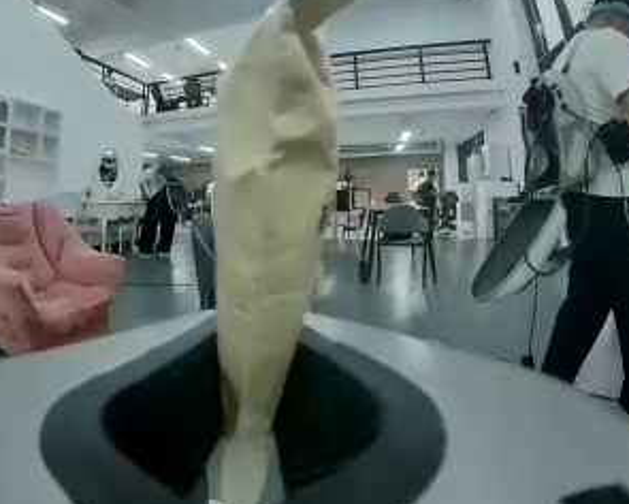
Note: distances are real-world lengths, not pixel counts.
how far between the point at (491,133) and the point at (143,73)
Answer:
Roughly 814.6 cm
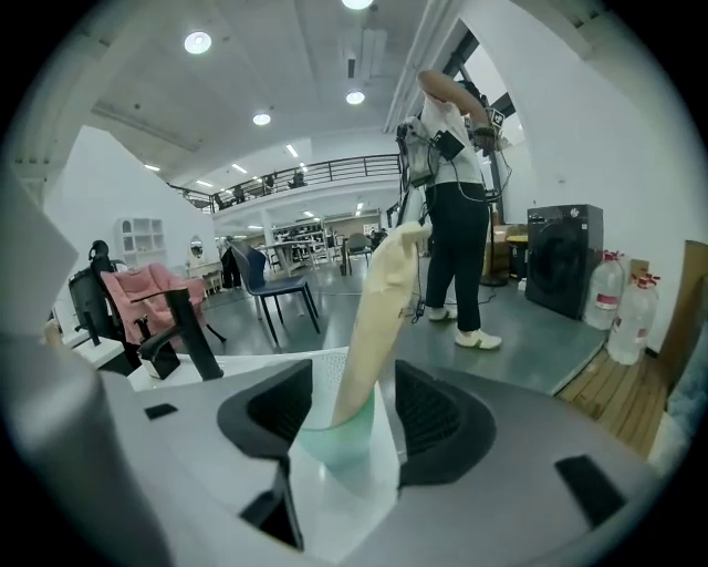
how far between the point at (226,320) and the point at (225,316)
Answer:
Roughly 22.7 cm
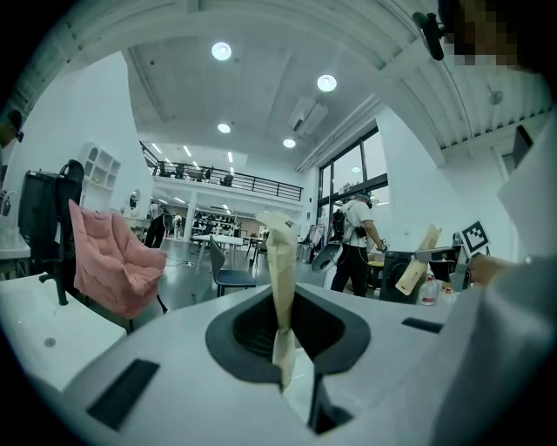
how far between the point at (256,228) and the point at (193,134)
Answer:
Roughly 585.3 cm
